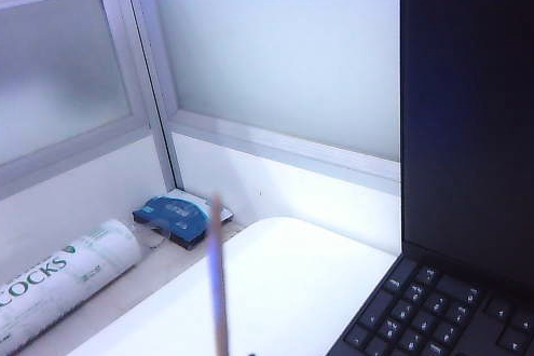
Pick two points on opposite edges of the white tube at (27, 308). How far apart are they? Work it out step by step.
Actual size ~ 6.4 cm
Endpoints: (9, 283), (42, 329)
Size in the image = sqrt((42 - 9)**2 + (329 - 283)**2) = 57 px
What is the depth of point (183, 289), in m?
0.533
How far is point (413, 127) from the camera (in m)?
0.374
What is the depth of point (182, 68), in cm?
70.8
